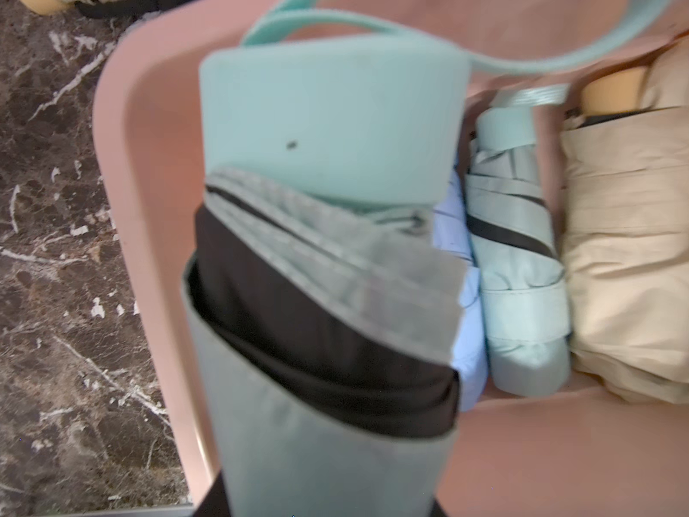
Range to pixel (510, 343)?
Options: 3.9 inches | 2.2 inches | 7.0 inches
7.0 inches
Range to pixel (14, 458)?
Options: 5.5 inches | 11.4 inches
11.4 inches
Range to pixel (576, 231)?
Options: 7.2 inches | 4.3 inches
7.2 inches
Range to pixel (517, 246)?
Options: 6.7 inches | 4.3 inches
6.7 inches
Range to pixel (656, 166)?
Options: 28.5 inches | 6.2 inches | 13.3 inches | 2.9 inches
6.2 inches
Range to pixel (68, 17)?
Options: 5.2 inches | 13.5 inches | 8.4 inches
8.4 inches
